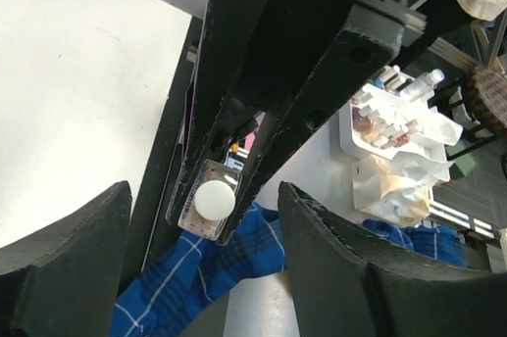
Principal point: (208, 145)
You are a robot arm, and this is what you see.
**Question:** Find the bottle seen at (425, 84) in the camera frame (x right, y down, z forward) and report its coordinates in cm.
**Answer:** (48.0, -13.3, 84.6)

